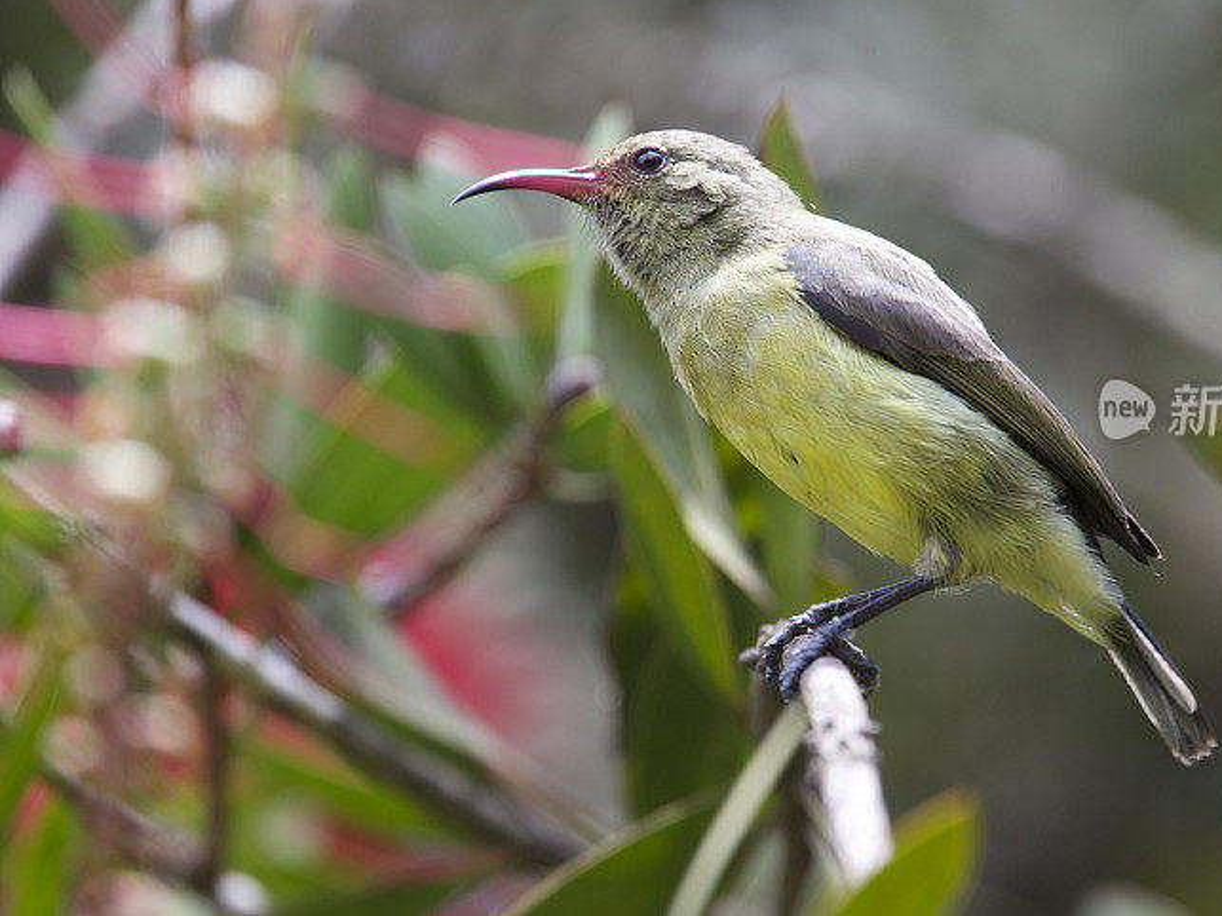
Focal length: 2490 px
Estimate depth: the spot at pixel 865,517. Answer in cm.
26.5
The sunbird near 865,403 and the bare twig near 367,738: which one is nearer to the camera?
sunbird
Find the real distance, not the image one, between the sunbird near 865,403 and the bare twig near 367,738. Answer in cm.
11.8
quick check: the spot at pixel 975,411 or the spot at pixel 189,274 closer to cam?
spot at pixel 975,411
